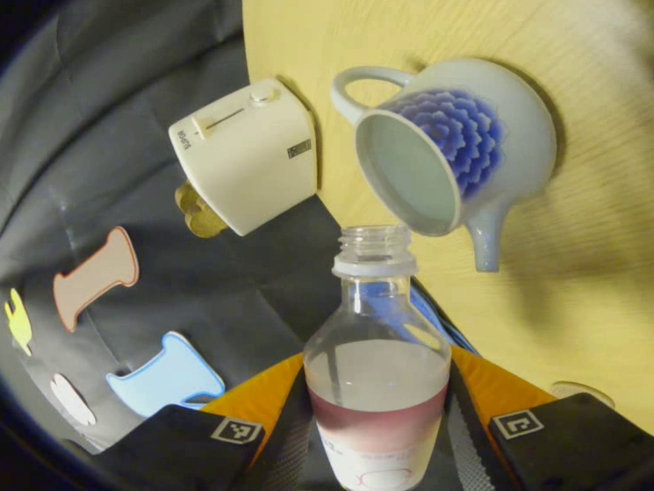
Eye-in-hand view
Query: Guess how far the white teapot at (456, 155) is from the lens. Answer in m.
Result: 0.082 m
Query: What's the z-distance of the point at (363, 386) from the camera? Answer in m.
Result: 0.090 m
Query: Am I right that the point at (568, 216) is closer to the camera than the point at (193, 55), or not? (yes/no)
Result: yes
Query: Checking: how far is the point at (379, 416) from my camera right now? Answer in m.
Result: 0.088 m
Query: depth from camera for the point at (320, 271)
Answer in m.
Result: 0.461 m
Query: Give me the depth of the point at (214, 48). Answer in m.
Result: 0.405 m
